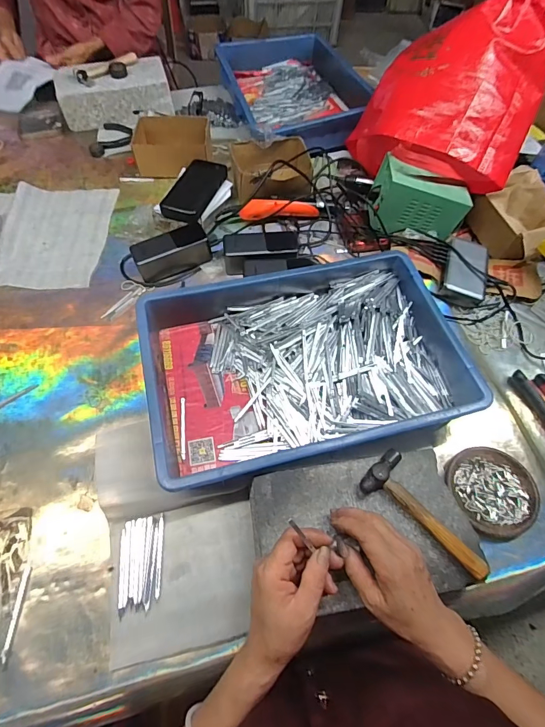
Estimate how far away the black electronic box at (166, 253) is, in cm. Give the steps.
Edges: (136, 267), (207, 240)
Actual span: about 13.6 cm
Apparent span = sqrt((207 - 136)^2 + (267 - 240)^2) = 76 px
Focal length: about 390 px
Distance = focal length * actual span / apparent span = 390 * 13.6 / 76 = 69.8 cm
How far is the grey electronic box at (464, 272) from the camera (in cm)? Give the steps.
Edges: (471, 241), (459, 305)
Actual span: about 11.9 cm
Apparent span = sqrt((471 - 459)^2 + (305 - 241)^2) = 65 px
Distance = focal length * actual span / apparent span = 390 * 11.9 / 65 = 71.4 cm
